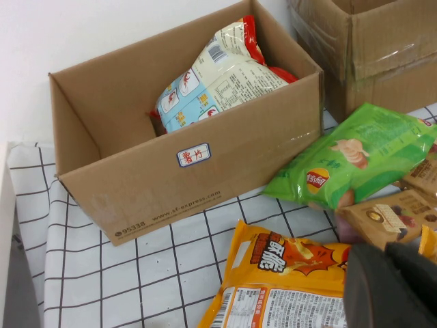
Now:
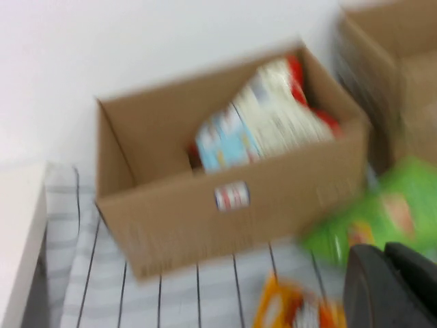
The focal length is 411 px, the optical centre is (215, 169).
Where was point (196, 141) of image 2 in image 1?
[158, 107]
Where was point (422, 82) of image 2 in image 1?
[368, 24]
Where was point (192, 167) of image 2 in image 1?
[156, 132]
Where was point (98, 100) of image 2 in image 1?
[49, 74]
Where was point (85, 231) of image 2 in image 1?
[56, 208]
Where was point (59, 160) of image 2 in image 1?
[19, 139]
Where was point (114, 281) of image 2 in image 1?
[91, 252]
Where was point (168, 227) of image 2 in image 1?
[136, 194]
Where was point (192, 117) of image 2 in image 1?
[149, 81]
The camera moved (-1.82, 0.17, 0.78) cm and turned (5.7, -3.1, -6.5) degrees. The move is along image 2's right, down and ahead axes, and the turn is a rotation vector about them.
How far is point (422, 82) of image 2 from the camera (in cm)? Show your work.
Same point in image 1: (368, 24)
Lens distortion: small
Corrected for the turn = (368, 24) rotated by (-5.7, 3.1, 6.5) degrees = (402, 85)
Disparity in x = 402 − 422 = -20 px
Pixels from centre = 402 − 215 = 187 px
Depth = (focal length × move right − pixels from centre × move ahead) / disparity = (411 × (-1.82) − 187 × 0.78) / (-20) = (-748.02 − 145.86) / (-20) = -893.88 / (-20) = 44.7 cm
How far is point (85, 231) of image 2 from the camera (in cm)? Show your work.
Same point in image 1: (56, 208)
Lens distortion: small
Corrected for the turn = (56, 208) rotated by (-5.7, 3.1, 6.5) degrees = (74, 232)
Disparity in x = 74 − 85 = -11 px
Pixels from centre = 74 − 215 = -141 px
Depth = (focal length × move right − pixels from centre × move ahead) / disparity = (411 × (-1.82) − (-141) × 0.78) / (-11) = (-748.02 − (-109.98)) / (-11) = -638.04 / (-11) = 58.0 cm
